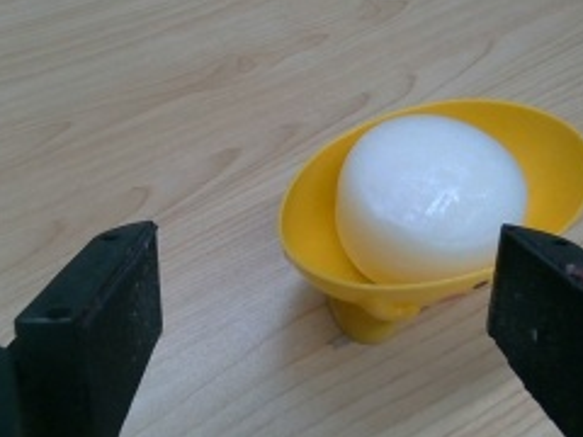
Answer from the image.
Before the grasp: does the white ball fit within a 4 inches grip aperture? Yes or no?
Yes.
Could you tell me how far apart the white ball at x=433, y=190 and the bowl at x=372, y=307 really are?
1.7 inches.
